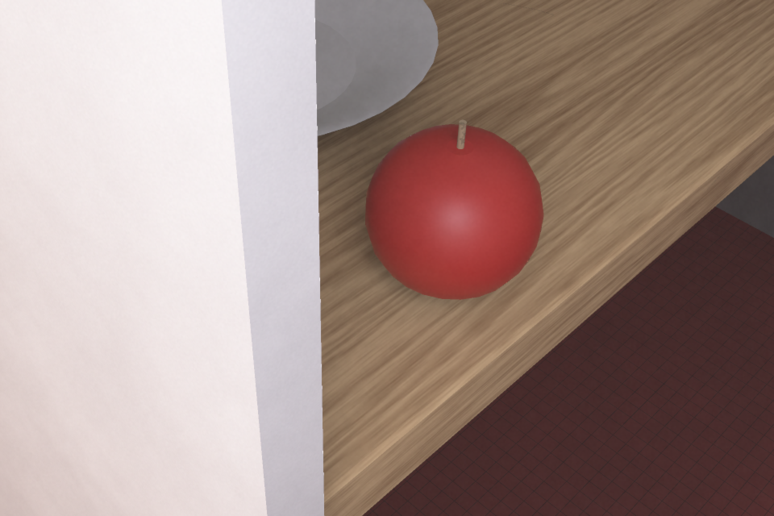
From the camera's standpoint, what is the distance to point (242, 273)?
0.204m

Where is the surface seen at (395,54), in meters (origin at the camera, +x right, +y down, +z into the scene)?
(0.004, -0.092, 0.464)

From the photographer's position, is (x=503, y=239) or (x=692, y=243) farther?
(x=692, y=243)

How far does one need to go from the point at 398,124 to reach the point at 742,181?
161 millimetres

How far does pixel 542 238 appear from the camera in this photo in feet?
1.300

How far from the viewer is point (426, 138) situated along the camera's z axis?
347 millimetres

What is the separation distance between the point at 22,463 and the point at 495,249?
250 millimetres

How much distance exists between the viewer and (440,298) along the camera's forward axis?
0.356 metres

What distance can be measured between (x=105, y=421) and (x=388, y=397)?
0.091m

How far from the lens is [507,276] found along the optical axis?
0.349 meters

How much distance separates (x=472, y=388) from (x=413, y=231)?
6.0 centimetres

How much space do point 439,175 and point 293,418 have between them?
0.116 m

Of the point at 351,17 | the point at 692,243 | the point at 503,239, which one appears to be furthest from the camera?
the point at 692,243

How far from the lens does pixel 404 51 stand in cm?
46.2

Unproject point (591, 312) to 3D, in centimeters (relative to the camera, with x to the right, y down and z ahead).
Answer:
(8.1, 2.2, 40.5)

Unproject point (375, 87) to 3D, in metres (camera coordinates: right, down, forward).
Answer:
(-0.005, -0.074, 0.446)

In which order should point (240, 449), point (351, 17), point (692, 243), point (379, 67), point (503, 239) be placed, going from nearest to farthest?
point (240, 449) < point (503, 239) < point (379, 67) < point (351, 17) < point (692, 243)

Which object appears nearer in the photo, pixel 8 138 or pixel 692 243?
pixel 8 138

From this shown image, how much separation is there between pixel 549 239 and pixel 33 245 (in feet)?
0.638

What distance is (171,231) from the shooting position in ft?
0.717

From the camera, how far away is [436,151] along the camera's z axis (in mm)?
341

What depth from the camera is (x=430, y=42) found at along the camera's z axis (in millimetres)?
457

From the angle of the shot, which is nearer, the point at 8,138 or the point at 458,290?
the point at 8,138
